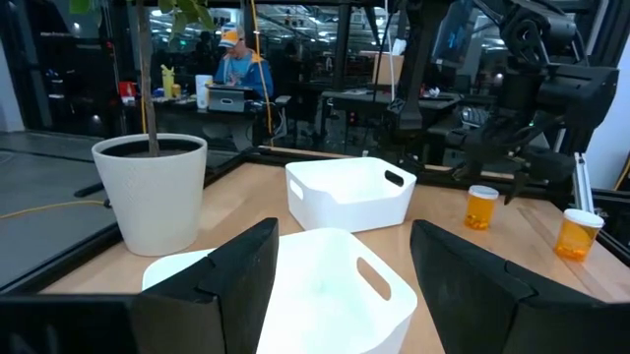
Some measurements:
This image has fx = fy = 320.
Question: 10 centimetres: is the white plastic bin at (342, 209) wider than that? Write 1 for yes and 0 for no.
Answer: 1

